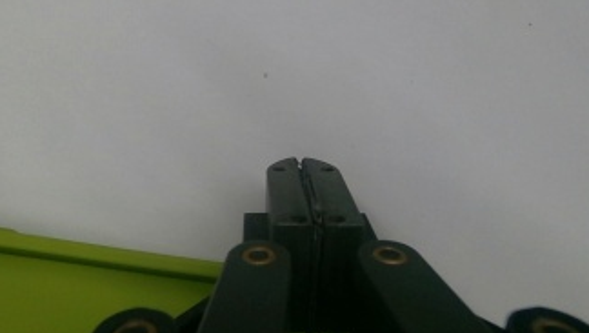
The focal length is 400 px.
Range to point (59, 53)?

12.8 cm from the camera.

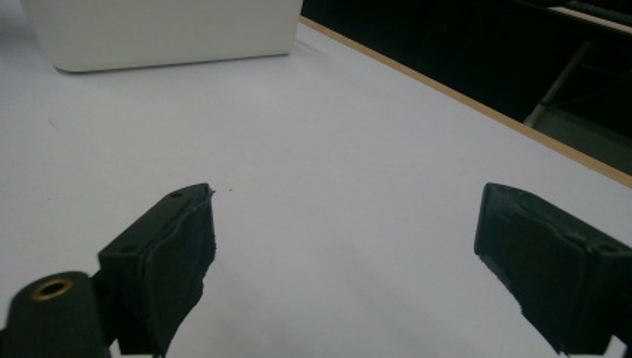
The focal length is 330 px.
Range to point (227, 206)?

20.5 cm from the camera.

